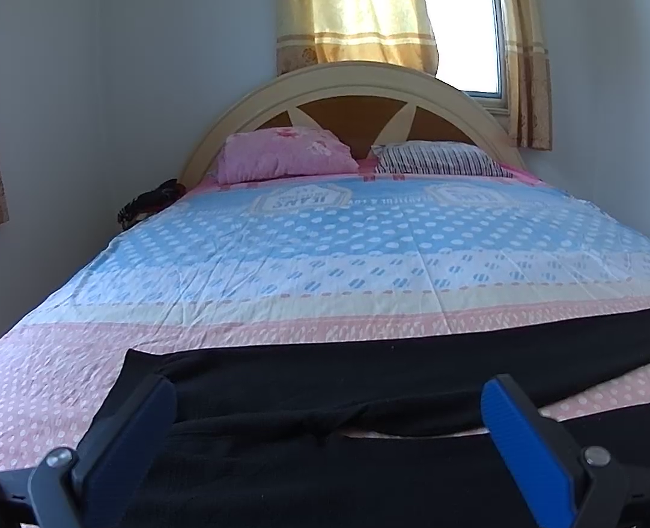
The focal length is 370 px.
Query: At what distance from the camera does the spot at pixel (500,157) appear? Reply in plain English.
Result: About 182.7 cm from the camera.
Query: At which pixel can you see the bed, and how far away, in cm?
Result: (367,254), 73.4 cm
